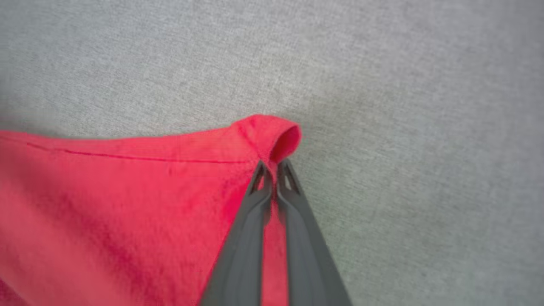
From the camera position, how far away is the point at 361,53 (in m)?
0.140

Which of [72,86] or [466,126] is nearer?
[466,126]

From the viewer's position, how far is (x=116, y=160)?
0.152 meters

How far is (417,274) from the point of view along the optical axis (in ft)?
0.427

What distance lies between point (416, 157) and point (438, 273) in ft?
0.253

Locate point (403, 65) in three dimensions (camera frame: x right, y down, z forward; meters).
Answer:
(0.089, -0.058, 0.137)

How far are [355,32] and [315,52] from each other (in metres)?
0.031

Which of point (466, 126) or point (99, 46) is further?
point (99, 46)

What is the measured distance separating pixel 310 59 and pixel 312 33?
19mm

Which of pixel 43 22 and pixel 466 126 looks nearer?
pixel 466 126

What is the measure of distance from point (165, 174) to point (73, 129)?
0.281 feet

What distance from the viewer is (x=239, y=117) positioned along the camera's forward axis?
143 millimetres

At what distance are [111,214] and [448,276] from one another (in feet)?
0.780

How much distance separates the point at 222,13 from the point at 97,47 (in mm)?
103

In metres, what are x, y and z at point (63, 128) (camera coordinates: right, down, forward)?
(-0.164, -0.018, 0.157)

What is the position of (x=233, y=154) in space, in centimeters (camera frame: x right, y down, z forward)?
(-2.5, 0.3, 14.2)

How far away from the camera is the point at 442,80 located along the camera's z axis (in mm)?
134

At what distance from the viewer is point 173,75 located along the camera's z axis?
0.149 meters

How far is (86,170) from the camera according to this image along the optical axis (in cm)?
15.4

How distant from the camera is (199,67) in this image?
148mm

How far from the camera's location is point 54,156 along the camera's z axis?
0.155 m
